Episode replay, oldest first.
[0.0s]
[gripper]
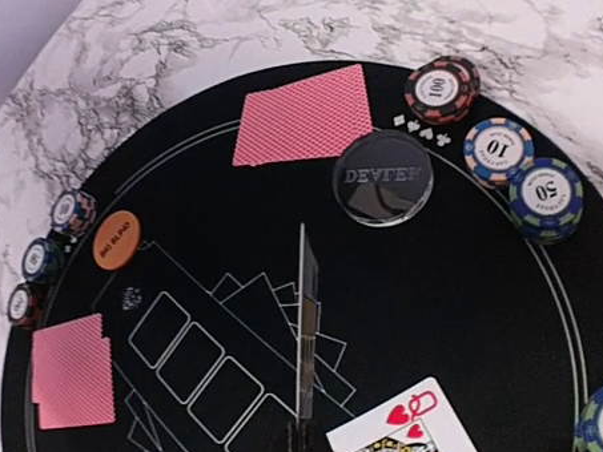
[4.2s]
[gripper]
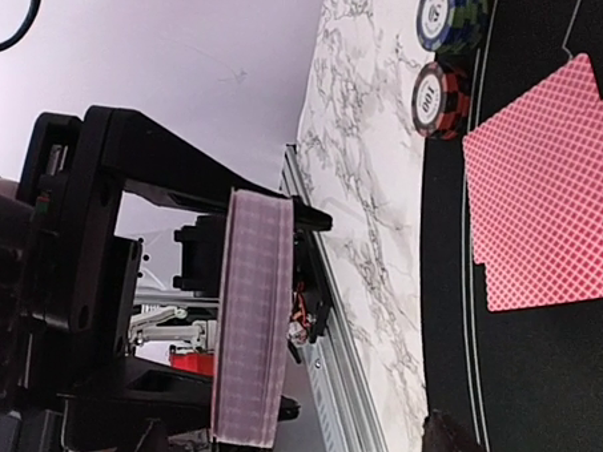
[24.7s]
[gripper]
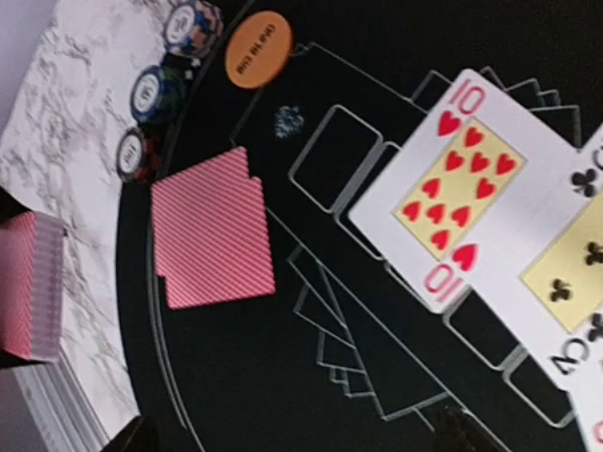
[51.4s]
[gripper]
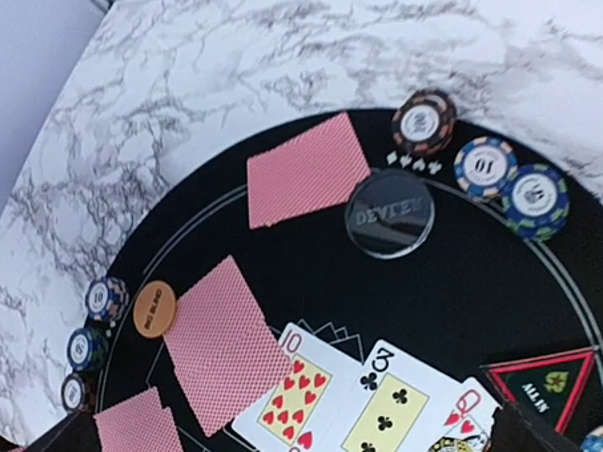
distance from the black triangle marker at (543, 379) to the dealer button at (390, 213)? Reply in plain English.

approx 5.6 inches

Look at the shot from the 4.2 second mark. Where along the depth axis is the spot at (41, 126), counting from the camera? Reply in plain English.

Approximately 5.0 inches.

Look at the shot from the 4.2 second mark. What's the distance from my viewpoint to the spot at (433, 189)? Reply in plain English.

It's 9.6 inches away.

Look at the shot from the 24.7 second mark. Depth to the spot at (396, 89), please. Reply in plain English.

The spot at (396, 89) sits about 8.0 inches away.

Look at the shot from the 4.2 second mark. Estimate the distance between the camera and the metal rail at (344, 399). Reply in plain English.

The depth is 14.8 inches.

